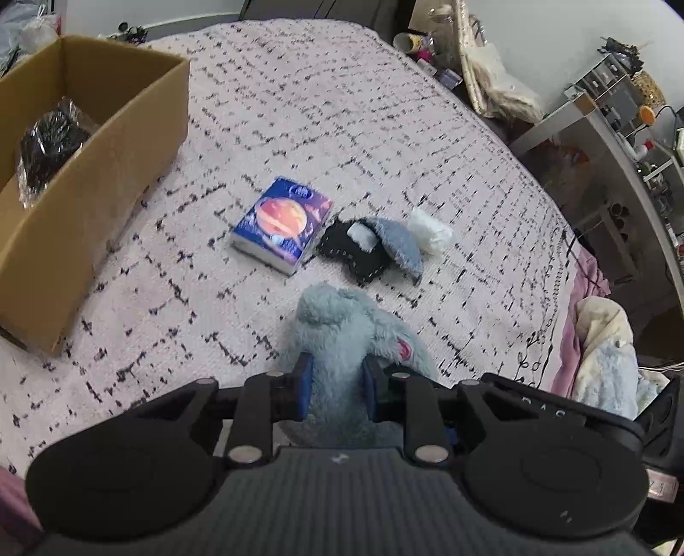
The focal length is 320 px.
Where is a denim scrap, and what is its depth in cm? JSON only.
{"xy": [400, 242], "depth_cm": 24.5}
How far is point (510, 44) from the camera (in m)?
0.707
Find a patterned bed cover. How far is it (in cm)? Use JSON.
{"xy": [342, 107], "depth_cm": 34.8}
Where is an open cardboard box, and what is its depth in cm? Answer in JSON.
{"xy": [98, 171], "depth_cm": 12.7}
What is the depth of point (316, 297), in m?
0.165
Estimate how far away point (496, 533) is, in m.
0.036
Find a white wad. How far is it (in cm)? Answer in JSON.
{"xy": [430, 229], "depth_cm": 27.1}
